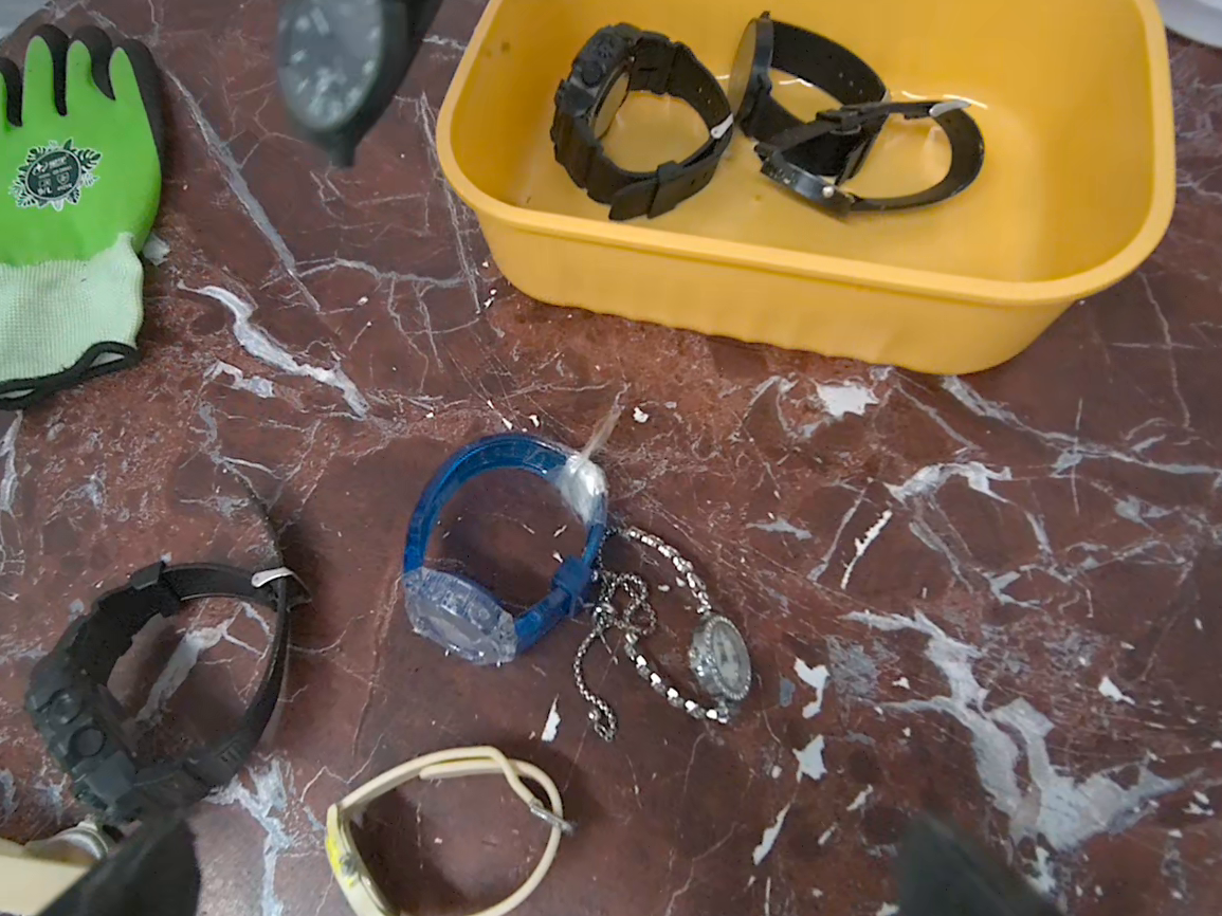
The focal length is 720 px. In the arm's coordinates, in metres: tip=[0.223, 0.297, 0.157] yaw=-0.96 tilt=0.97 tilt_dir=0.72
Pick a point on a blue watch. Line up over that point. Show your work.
Blue watch: pixel (455, 609)
Where the gripper would land: (615, 856)
Gap right in the picture ≈ -0.045 m
Gap up in the picture ≈ 0.062 m
Picture right, in the arm's axes = (cos(yaw), sin(yaw)) = (cos(-0.96), sin(-0.96)) = (0.574, -0.819)
Picture up, in the arm's axes = (-sin(yaw), cos(yaw)) = (0.819, 0.574)
Move = gap right * picture right + gap up * picture up = -0.045 * (0.574, -0.819) + 0.062 * (0.819, 0.574) = (0.025, 0.072) m
Target = tip + move = (0.223, 0.297) + (0.025, 0.072) = (0.248, 0.369) m
Length of the move = sqrt(0.025^2 + 0.072^2) = 0.076 m
Lined up already (within 0.02 m)? 0.076 >= 0.02, so no
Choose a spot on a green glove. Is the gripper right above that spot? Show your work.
Green glove: pixel (74, 121)
Where the gripper would land: (615, 856)
Gap right in the picture ≈ -0.275 m
Gap up in the picture ≈ 0.319 m
Picture right, in the arm's axes = (cos(yaw), sin(yaw)) = (cos(-0.96), sin(-0.96)) = (0.574, -0.819)
Picture up, in the arm's axes = (-sin(yaw), cos(yaw)) = (0.819, 0.574)
Move = gap right * picture right + gap up * picture up = -0.275 * (0.574, -0.819) + 0.319 * (0.819, 0.574) = (0.103, 0.408) m
Target = tip + move = (0.223, 0.297) + (0.103, 0.408) = (0.326, 0.705) m
Length of the move = sqrt(0.103^2 + 0.408^2) = 0.421 m
Lined up (within 0.02 m)? 0.421 >= 0.02, so no
